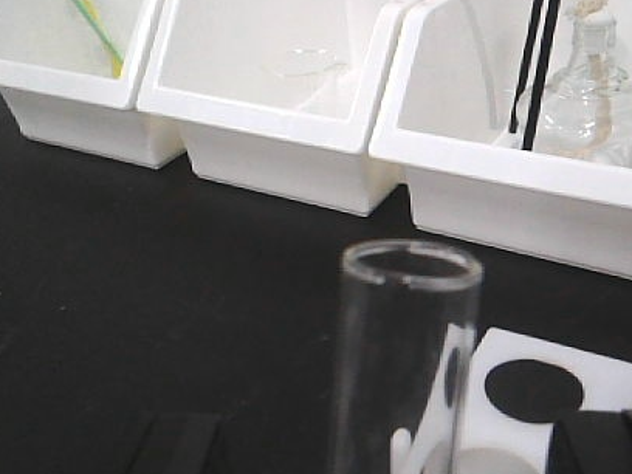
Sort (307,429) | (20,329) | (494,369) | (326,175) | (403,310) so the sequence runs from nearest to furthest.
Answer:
(403,310) → (494,369) → (307,429) → (20,329) → (326,175)

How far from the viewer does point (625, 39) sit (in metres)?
0.43

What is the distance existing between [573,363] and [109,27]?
1.615 ft

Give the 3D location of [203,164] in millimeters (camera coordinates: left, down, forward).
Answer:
(70, -45, 497)

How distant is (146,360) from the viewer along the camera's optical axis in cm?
35.7

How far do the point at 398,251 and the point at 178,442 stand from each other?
0.130 feet

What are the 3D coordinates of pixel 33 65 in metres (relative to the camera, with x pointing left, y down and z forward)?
(0.181, -0.110, 0.520)

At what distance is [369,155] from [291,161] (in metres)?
0.07

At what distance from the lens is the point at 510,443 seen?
0.16 m

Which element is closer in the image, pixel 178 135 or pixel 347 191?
pixel 347 191

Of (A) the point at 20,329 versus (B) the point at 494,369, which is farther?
(A) the point at 20,329

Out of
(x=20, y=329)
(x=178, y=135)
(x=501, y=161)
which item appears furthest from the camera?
(x=178, y=135)

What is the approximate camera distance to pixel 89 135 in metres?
0.54

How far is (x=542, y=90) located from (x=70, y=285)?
0.881 feet

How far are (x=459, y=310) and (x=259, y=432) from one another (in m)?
0.22

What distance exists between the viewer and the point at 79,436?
1.053 ft

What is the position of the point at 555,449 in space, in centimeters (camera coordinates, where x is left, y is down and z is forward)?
(-3.4, 3.1, 10.7)

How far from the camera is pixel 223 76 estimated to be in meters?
0.50

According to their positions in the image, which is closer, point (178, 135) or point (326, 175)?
point (326, 175)

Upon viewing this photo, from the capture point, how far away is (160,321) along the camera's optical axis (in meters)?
0.38

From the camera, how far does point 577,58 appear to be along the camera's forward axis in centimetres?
41.4

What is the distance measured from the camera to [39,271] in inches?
17.00

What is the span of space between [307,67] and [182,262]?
0.706 feet
